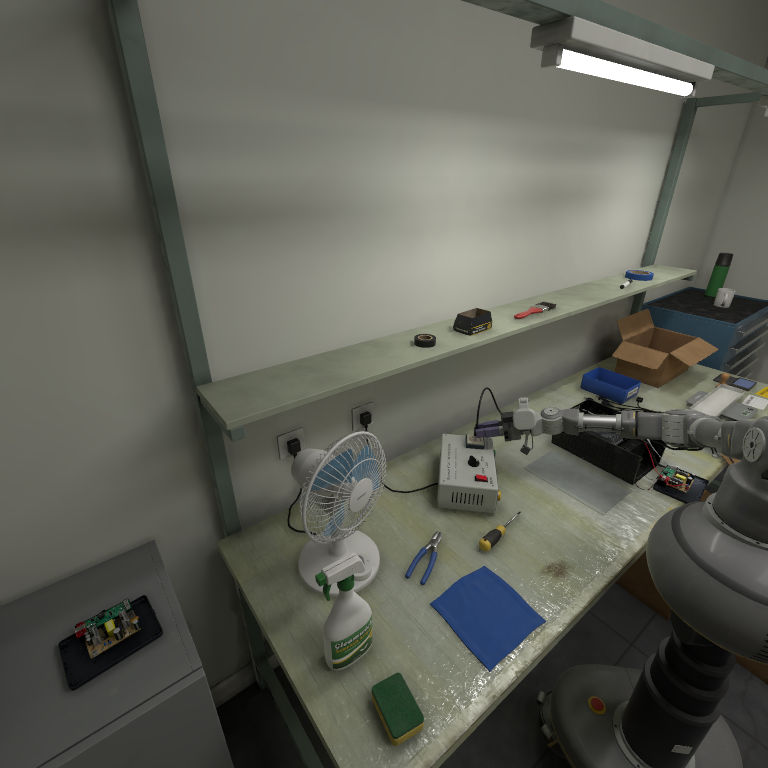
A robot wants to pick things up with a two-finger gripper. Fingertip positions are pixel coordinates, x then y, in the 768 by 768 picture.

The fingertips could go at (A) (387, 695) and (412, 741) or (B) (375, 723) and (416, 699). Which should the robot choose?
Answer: B

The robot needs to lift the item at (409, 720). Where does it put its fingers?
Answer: [[375, 723], [414, 694]]

